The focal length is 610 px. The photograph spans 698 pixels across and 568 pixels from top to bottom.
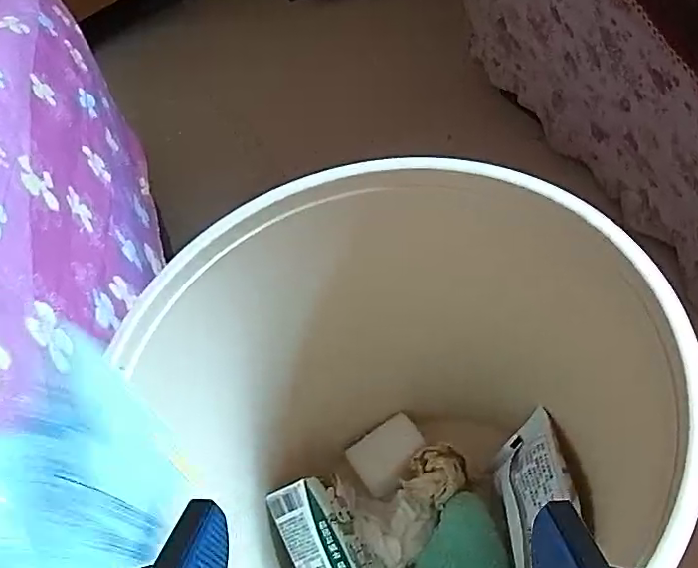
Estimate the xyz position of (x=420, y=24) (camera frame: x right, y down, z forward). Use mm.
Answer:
(135, -516, 1133)

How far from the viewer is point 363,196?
32.0cm

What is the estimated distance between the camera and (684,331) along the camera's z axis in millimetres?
215

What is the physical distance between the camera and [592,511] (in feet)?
1.151

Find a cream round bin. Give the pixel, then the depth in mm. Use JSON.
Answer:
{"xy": [653, 310], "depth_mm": 231}

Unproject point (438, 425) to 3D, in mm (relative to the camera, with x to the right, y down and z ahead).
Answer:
(69, 108, 458)

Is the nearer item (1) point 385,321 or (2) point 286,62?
(1) point 385,321

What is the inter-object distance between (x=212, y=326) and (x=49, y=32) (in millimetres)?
440

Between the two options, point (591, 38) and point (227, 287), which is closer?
point (227, 287)

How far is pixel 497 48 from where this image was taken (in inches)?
32.06

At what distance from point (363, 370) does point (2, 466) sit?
27.8 centimetres

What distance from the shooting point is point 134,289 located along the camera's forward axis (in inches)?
18.64

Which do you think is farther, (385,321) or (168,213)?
(168,213)

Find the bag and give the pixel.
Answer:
(37, 499)

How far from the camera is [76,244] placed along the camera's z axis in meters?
0.382

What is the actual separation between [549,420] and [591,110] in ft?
1.355

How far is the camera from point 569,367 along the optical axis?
342 mm

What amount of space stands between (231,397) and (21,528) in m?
0.200

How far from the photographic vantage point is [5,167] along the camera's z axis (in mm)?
320
